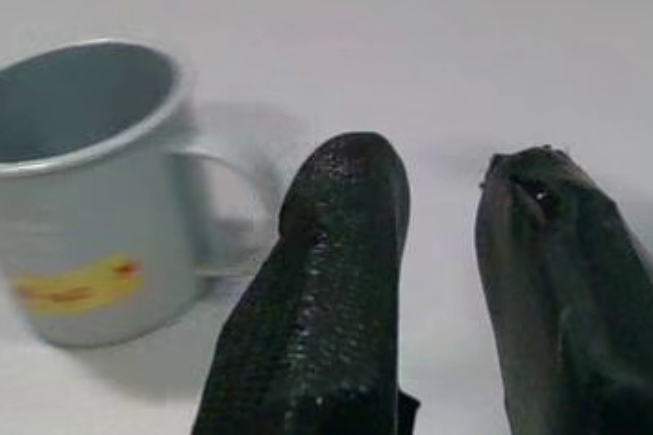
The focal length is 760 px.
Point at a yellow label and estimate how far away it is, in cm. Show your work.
Position in the image: (74, 287)
Endpoints: (20, 301), (141, 274)
Size in the image = √((141 − 20)² + (301 − 274)²) = 124 px
Real size ≈ 4.1 cm
Depth = focal length × real size / size in the image = 760 × 4.1 / 124 = 25.1 cm
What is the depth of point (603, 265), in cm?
6.9
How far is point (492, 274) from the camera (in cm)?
9.2
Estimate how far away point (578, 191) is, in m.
0.080
